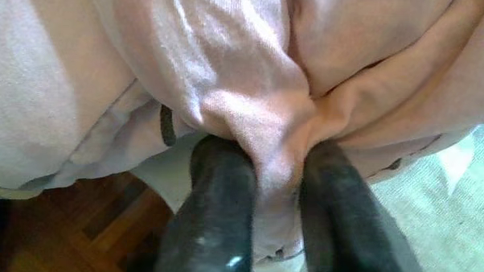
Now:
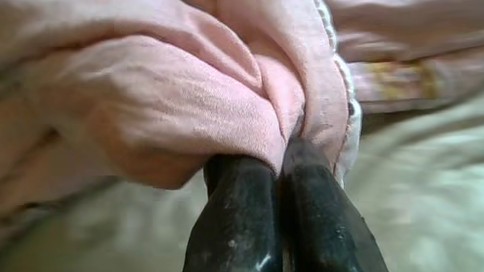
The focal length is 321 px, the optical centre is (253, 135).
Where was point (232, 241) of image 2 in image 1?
on the gripper
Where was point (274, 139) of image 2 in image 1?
moved
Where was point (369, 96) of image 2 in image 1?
out of view
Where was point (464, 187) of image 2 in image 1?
out of view
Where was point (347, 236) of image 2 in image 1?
on the gripper
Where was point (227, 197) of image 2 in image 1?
on the gripper
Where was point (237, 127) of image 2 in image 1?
moved
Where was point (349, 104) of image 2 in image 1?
moved
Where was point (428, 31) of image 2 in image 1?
out of view
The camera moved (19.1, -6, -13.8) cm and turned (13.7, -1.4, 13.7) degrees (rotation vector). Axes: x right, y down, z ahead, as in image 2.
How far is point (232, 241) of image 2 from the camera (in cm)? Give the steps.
Same point in image 1: it moves with the camera, so can't triangulate
Depth ≈ 5.5 cm
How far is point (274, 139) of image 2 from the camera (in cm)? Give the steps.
Same point in image 1: it moved, so can't triangulate
Depth ≈ 7.5 cm
